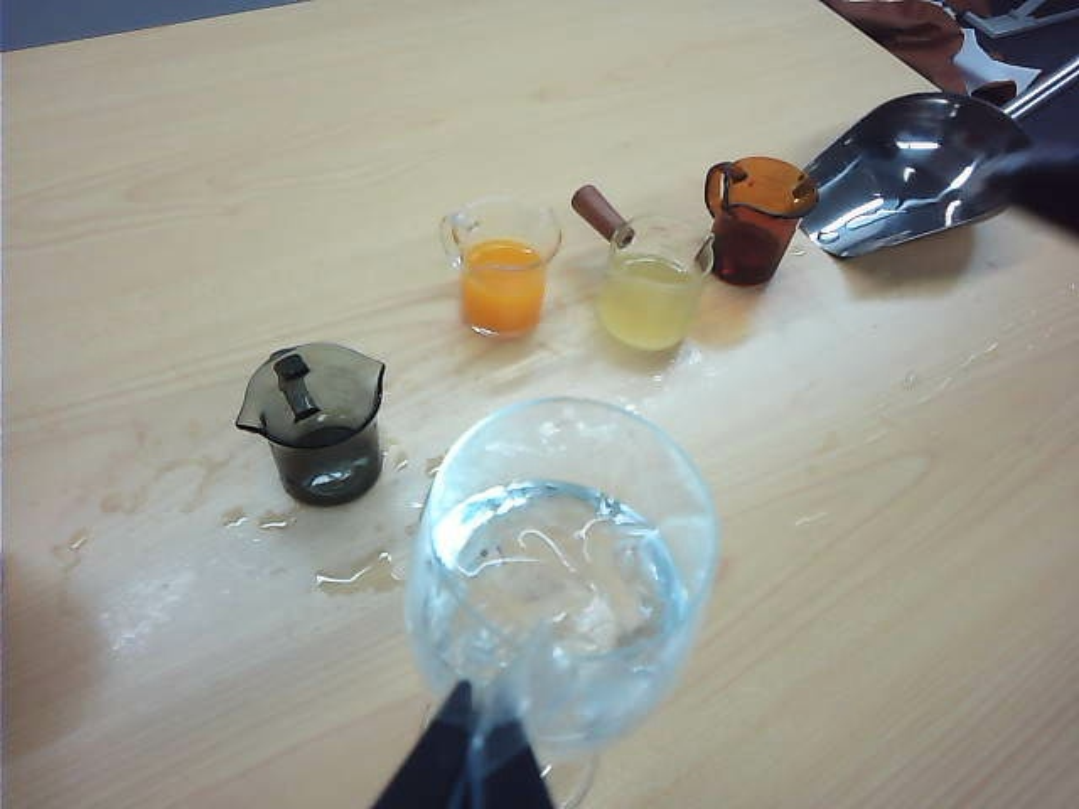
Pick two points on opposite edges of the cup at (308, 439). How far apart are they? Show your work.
Physical size ≈ 7.7 cm
Edges: (307, 502), (312, 344)
Size in the image = √((312 - 307)² + (502 - 344)²) = 158 px
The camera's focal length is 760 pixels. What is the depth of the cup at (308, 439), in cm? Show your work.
Distance from the camera = focal length · physical size / size in the image = 760 · 7.7 / 158 = 37.0 cm
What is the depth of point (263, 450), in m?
0.393
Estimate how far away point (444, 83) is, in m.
0.603
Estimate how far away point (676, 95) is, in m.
0.632
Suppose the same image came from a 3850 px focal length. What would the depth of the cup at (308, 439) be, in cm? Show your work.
Distance from the camera = focal length · physical size / size in the image = 3850 · 7.7 / 158 = 187.6 cm
